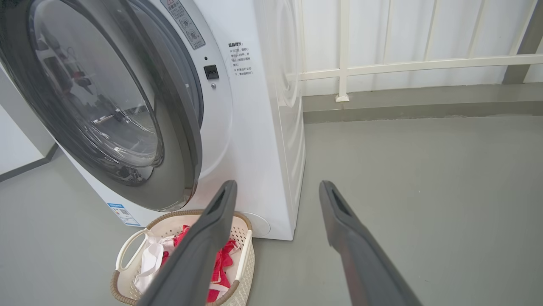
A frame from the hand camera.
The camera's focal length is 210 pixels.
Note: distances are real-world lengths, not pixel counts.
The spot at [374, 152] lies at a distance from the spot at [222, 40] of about 29.4 in.
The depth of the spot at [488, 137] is 31.0 in.
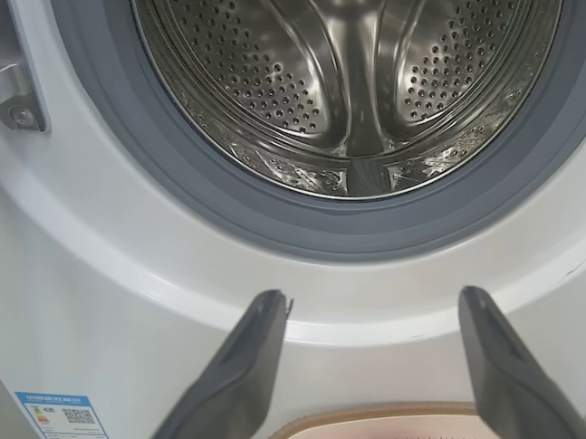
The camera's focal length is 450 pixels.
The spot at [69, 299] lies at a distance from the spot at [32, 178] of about 3.9 in.
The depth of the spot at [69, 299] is 14.4 in.
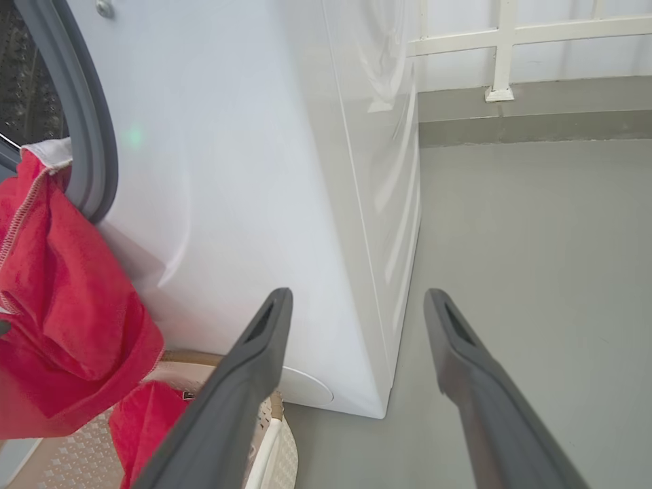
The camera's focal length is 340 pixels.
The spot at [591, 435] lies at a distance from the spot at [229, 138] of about 18.3 in.
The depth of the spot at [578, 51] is 33.2 in.
